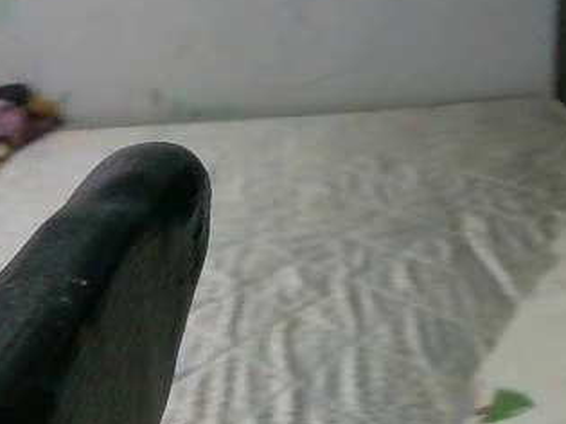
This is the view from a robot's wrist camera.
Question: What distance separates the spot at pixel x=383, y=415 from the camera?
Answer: roughly 70.9 cm

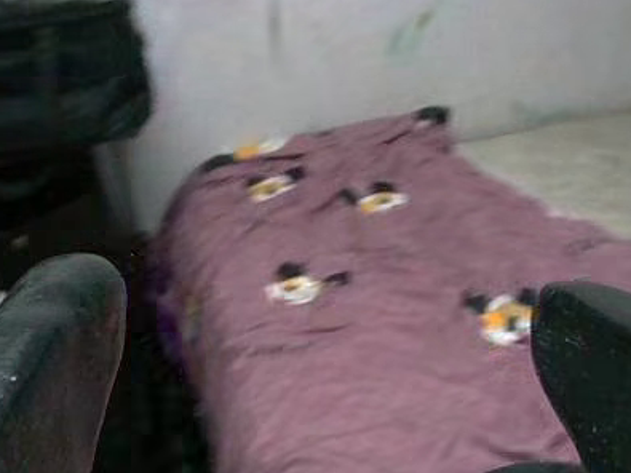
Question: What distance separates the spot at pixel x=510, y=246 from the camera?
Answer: roughly 99.0 cm

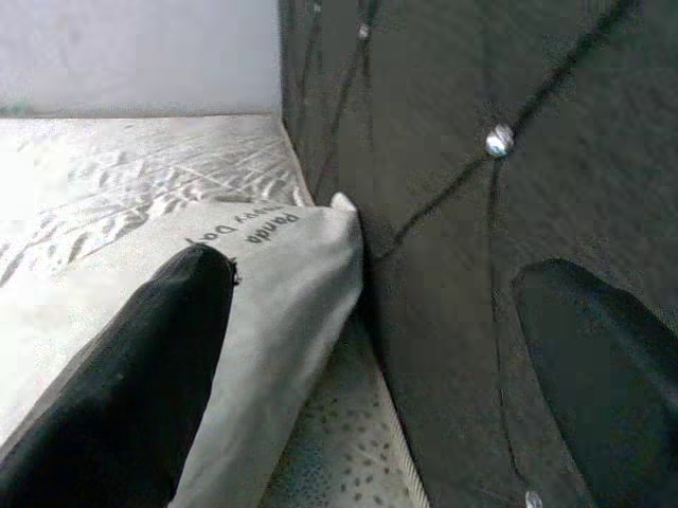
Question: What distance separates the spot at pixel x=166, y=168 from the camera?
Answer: roughly 94.5 cm

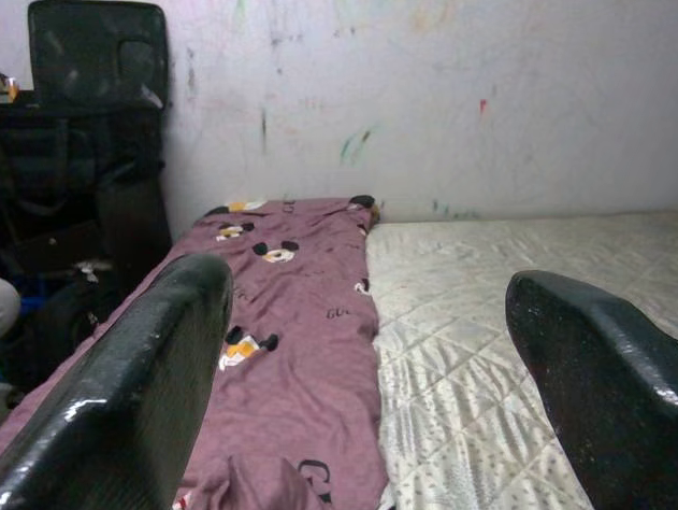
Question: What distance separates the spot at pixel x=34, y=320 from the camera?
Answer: roughly 112.7 cm

